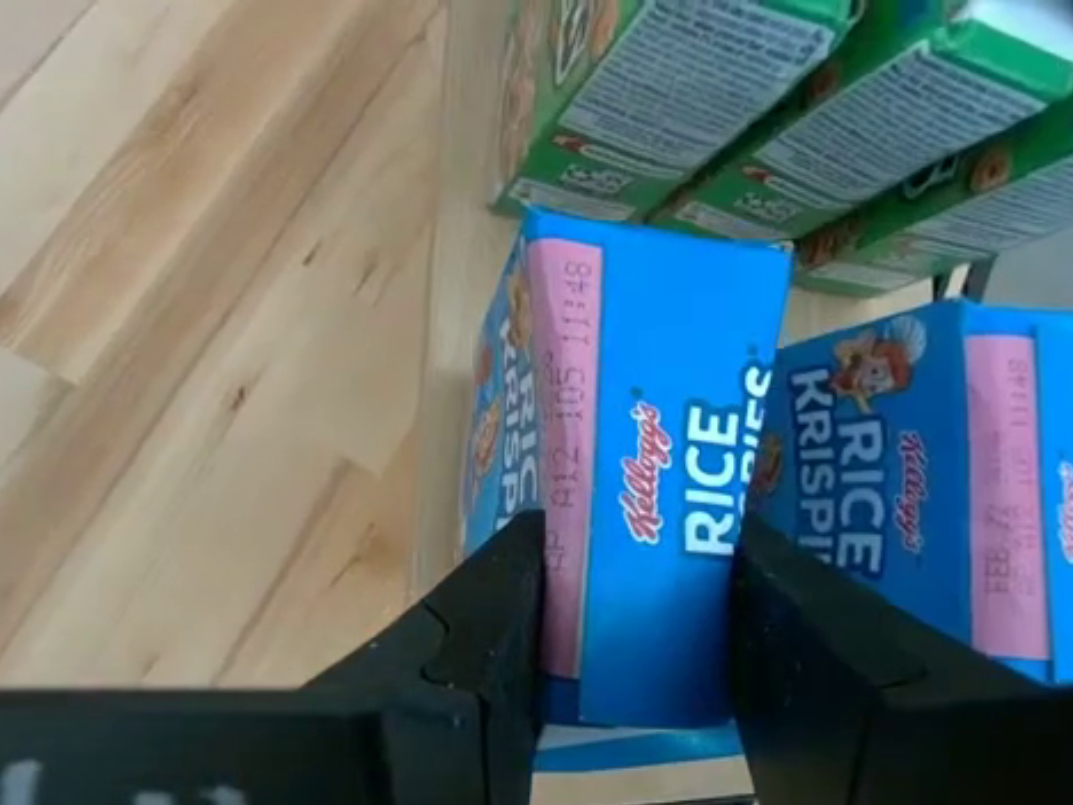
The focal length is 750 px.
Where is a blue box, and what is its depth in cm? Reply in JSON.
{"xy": [633, 313], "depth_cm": 9.6}
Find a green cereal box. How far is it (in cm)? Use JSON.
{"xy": [950, 67], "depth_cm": 14.3}
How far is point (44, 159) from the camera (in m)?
0.32
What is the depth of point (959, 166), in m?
0.19
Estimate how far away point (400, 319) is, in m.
0.37
